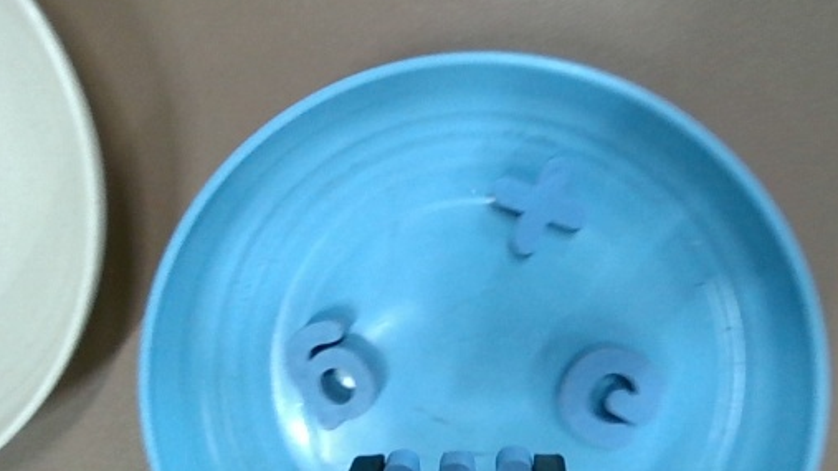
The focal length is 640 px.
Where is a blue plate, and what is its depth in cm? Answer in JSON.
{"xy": [354, 215], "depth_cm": 20.0}
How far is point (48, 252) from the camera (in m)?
0.203
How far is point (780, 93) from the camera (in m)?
0.199
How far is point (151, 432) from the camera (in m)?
0.187
